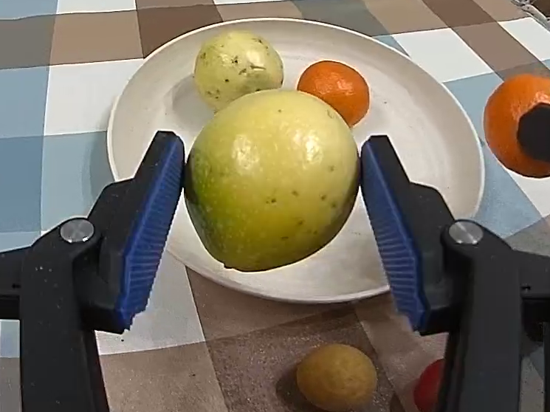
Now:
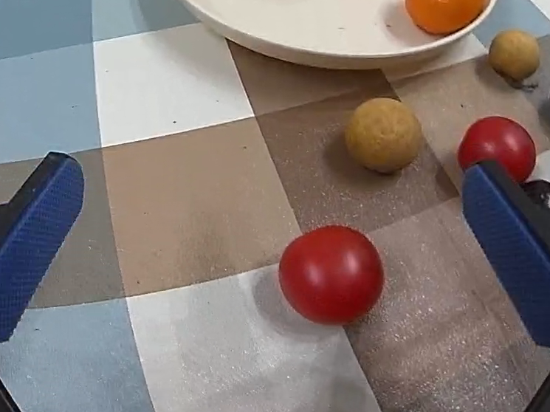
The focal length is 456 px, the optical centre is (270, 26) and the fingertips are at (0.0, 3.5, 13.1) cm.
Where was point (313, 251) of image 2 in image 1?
out of view
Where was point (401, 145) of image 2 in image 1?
[353, 398]
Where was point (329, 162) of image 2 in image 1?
[281, 394]
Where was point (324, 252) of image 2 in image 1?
out of view
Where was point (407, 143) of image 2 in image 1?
[359, 397]
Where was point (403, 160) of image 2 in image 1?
[355, 407]
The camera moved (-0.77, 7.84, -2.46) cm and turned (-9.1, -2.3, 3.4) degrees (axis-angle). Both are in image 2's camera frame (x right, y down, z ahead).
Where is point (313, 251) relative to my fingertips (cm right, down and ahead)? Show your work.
Match in image 1: out of view, so can't triangulate
Depth: about 14.7 cm
Right of the camera: about 1.5 cm
Down from the camera: about 8.0 cm
From the fingertips = (right, down, depth) - fingertips = (1.5, 8.0, 14.7) - (0.0, 3.5, 13.1) = (1.5, 4.5, 1.6) cm
Between the fingers? no
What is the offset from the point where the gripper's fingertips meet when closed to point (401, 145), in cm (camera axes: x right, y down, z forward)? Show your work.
Match in image 1: (353, 398)
Lens distortion: too large to triangulate
Depth: about 18.9 cm
Right of the camera: about 5.8 cm
Down from the camera: about 5.2 cm
From the fingertips = (right, down, depth) - fingertips = (5.8, 5.2, 18.9) - (0.0, 3.5, 13.1) = (5.8, 1.7, 5.8) cm
Between the fingers? no
